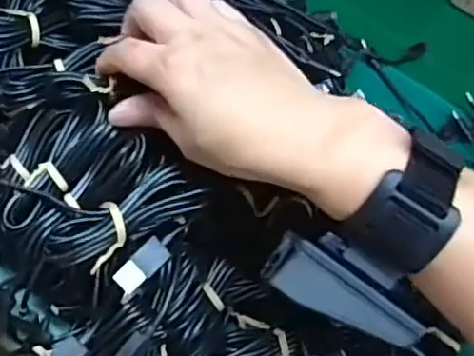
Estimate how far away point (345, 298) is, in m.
0.273
